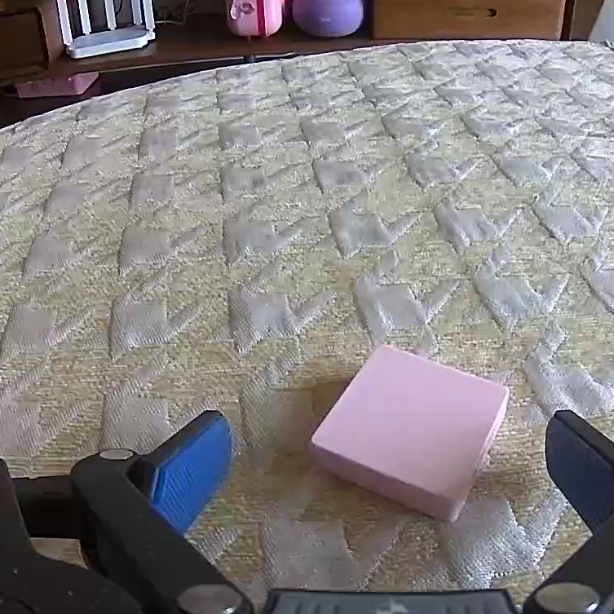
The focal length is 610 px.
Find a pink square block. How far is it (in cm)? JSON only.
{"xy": [413, 441], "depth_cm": 15.4}
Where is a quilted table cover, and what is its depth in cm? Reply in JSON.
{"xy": [396, 188], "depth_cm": 27.0}
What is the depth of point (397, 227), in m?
0.247
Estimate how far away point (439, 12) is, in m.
1.399
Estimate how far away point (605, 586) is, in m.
0.059
